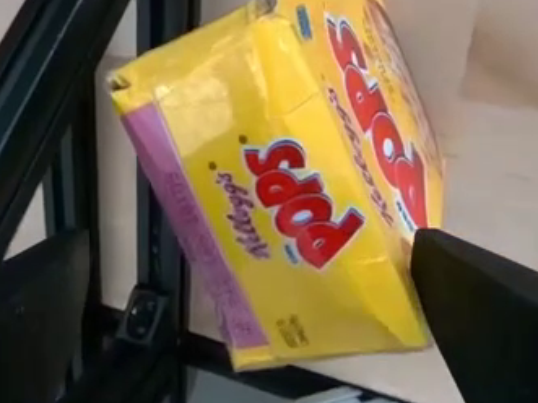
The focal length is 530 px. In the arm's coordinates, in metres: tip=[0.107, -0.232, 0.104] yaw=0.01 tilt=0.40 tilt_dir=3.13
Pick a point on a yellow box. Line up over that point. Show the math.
Yellow box: at (295, 173)
Going straight down, the gripper lands at: (261, 249)
Error right in the image ≈ 0.007 m
Error up in the image ≈ 0.019 m
Image right, in the arm's axes = (cos(yaw), sin(yaw)) = (cos(0.01), sin(0.01)) = (1.000, 0.010)
Image up, in the arm's axes = (-sin(yaw), cos(yaw)) = (-0.010, 1.000)
Move = error right × image right + error up × image up = 0.007 × (1.000, 0.010) + 0.019 × (-0.010, 1.000) = (0.007, 0.019) m
Target = tip + move = (0.107, -0.232) + (0.007, 0.019) = (0.114, -0.213) m
Distance to move = √(0.007² + 0.019²) = 0.02025 m
Lined up before moving (within 0.02 m)? 0.02025 ≥ 0.02, so no
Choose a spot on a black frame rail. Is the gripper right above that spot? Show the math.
Black frame rail: at (38, 111)
Going straight down, the gripper lands at: (261, 249)
Error right in the image ≈ -0.067 m
Error up in the image ≈ 0.022 m
Image right, in the arm's axes = (cos(yaw), sin(yaw)) = (cos(0.01), sin(0.01)) = (1.000, 0.010)
Image up, in the arm's axes = (-sin(yaw), cos(yaw)) = (-0.010, 1.000)
Move = error right × image right + error up × image up = -0.067 × (1.000, 0.010) + 0.022 × (-0.010, 1.000) = (-0.067, 0.021) m
Target = tip + move = (0.107, -0.232) + (-0.067, 0.021) = (0.040, -0.211) m
Distance to move = √((-0.067)² + 0.021²) = 0.070 m
Lined up (within 0.02 m)? 0.070 ≥ 0.02, so no
